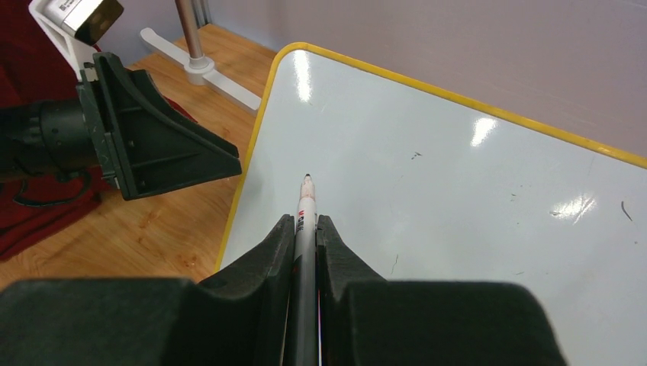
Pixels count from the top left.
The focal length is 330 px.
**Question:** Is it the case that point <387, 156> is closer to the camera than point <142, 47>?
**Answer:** Yes

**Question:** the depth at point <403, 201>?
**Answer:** 10.0 inches

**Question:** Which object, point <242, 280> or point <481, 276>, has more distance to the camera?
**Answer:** Point <481, 276>

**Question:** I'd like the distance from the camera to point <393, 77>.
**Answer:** 9.5 inches

